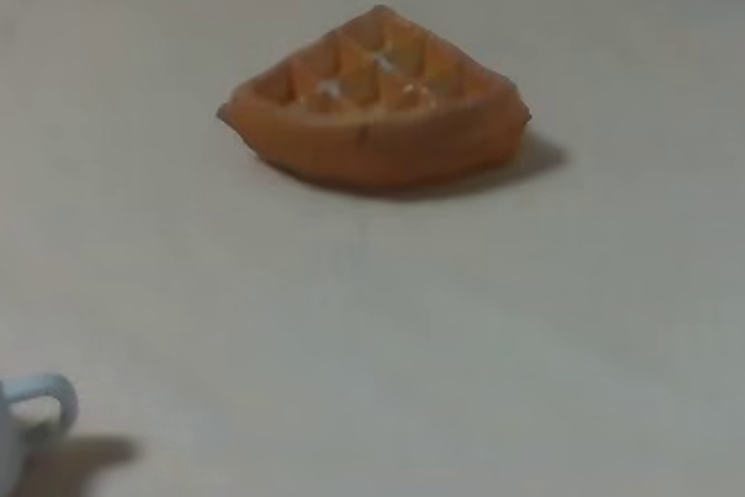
For a two-finger grasp, how wide is the waffle, in cm? Roughly is fine. Write numbers in words. Eight centimetres
Give me the depth of the waffle. [cm] Roughly is fine. Write numbers in words. Fifty centimetres
